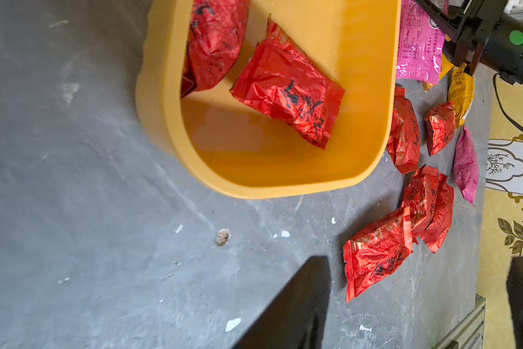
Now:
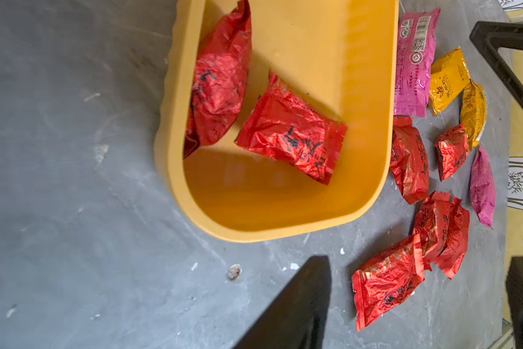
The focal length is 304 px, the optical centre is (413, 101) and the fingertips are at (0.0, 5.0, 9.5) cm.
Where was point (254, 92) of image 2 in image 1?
[251, 38]
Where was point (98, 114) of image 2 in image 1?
[65, 45]
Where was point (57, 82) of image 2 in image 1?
[13, 0]
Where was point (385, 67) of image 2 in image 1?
[388, 28]
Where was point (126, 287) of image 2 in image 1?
[101, 248]
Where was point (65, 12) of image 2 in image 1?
out of view
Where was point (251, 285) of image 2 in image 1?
[241, 251]
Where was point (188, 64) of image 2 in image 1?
out of view
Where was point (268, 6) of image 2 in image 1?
out of view
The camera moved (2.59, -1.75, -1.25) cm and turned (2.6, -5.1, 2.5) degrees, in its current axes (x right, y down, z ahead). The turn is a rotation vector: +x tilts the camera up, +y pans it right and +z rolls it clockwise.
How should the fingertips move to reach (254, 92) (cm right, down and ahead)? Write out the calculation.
In image 1: (251, 38)
Lens distortion: small, but non-square pixels can throw off triangulation
Estimated depth ≈ 23.9 cm
Right of the camera = (x - centre x) · depth / focal length = (254 - 413) · 23.9 / 304 = -12.5 cm
Down from the camera = (y - centre y) · depth / focal length = (92 - 101) · 23.9 / 304 = -0.7 cm
From the fingertips = (right, down, depth) - fingertips = (-12.5, -0.7, 23.9) - (0.0, 5.0, 9.5) = (-12.5, -5.7, 14.4) cm
Between the fingers? no
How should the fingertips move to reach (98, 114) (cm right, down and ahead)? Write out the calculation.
In image 1: (65, 45)
Lens distortion: small, but non-square pixels can throw off triangulation
Estimated depth ≈ 16.8 cm
Right of the camera = (x - centre x) · depth / focal length = (98 - 413) · 16.8 / 304 = -17.4 cm
Down from the camera = (y - centre y) · depth / focal length = (114 - 101) · 16.8 / 304 = 0.7 cm
From the fingertips = (right, down, depth) - fingertips = (-17.4, 0.7, 16.8) - (0.0, 5.0, 9.5) = (-17.4, -4.3, 7.3) cm
Between the fingers? no
